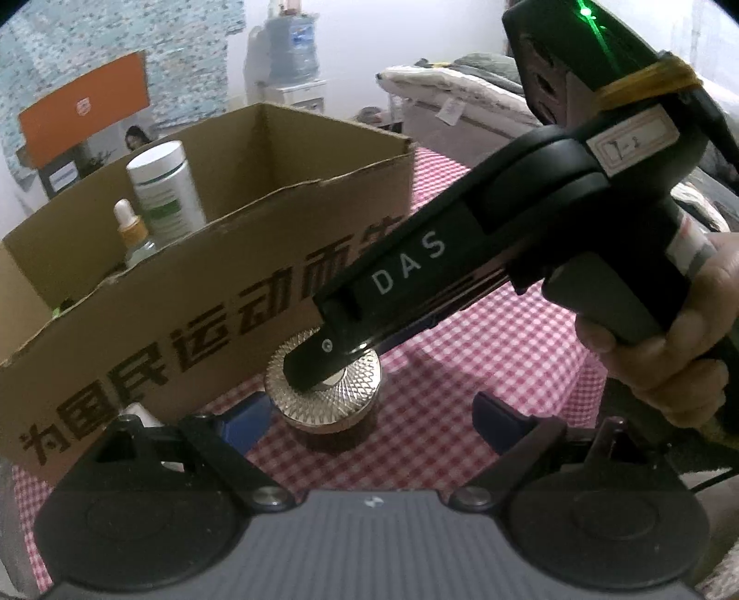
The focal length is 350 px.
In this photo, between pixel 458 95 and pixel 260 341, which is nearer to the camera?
pixel 260 341

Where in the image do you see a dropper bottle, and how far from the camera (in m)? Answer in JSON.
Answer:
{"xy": [132, 236], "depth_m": 0.204}

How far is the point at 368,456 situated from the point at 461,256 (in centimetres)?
12.8

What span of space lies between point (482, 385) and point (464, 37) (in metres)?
2.827

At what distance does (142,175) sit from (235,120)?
11.9cm

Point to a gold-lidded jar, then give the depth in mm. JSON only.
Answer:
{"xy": [333, 397], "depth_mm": 145}

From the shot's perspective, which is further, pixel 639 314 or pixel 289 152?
pixel 289 152

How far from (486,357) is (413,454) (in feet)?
0.240

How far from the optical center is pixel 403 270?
0.088 meters

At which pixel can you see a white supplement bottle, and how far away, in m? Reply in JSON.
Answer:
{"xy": [166, 194], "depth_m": 0.239}

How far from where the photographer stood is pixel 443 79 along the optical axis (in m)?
0.586

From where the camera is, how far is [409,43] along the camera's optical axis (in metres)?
1.760

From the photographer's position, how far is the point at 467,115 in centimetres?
60.3

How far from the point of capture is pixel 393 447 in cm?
17.3

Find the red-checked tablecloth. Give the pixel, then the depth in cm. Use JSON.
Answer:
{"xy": [485, 351], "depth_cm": 20.3}

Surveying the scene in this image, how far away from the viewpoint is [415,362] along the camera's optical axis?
205 mm

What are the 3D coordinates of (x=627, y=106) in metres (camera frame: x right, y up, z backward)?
(0.070, 0.058, -0.063)

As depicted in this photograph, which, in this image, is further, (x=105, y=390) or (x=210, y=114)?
(x=210, y=114)

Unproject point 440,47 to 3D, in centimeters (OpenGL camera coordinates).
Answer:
(48.8, 191.8, -188.9)

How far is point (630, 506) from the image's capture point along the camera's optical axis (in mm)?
46

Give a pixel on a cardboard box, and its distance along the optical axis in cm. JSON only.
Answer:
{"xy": [194, 323], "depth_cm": 15.6}

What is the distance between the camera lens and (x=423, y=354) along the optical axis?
0.208 metres
